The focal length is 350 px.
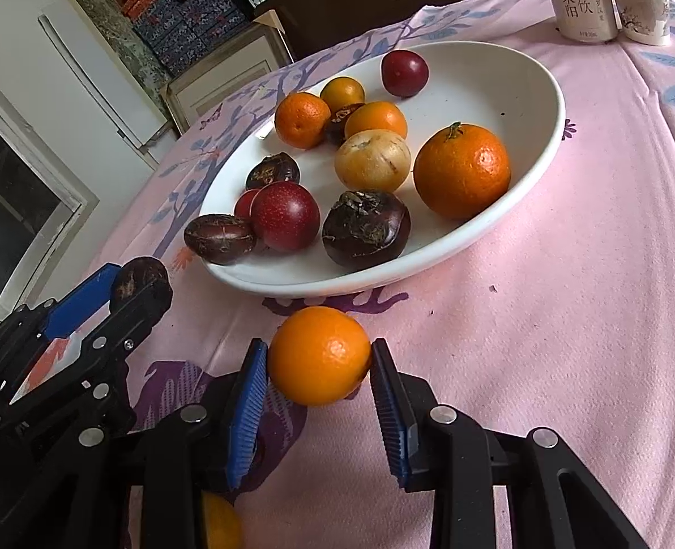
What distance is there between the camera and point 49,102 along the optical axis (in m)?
0.868

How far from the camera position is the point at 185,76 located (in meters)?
1.164

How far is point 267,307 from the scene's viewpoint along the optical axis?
19.9 cm

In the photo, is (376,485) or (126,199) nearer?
(376,485)

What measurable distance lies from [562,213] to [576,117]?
0.281ft

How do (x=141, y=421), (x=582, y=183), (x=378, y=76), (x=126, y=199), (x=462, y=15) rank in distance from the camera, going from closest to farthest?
1. (x=582, y=183)
2. (x=141, y=421)
3. (x=378, y=76)
4. (x=462, y=15)
5. (x=126, y=199)

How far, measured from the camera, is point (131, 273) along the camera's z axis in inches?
6.45

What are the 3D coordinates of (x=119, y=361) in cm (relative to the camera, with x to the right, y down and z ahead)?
(-9.0, 3.7, 12.1)

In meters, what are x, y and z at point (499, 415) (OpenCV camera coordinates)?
(0.058, 0.051, 0.109)

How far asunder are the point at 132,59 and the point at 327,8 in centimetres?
91.9

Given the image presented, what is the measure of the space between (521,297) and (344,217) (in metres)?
0.086

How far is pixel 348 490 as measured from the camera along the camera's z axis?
0.118 metres

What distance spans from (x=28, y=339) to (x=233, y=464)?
0.151 metres

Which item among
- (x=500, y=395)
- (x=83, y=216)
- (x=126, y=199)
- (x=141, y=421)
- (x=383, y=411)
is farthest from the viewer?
(x=126, y=199)

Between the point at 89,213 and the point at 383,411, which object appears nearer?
the point at 383,411

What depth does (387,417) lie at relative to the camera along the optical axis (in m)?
0.085

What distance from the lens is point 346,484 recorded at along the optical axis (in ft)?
0.393

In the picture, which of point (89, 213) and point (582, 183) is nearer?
point (582, 183)

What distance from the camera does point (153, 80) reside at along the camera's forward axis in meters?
1.245

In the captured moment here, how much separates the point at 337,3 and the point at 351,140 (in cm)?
102.8

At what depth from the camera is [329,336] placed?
11.1cm

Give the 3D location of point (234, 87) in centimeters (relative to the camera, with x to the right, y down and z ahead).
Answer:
(-38.3, -70.0, 113.5)

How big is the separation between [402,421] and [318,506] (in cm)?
7.6
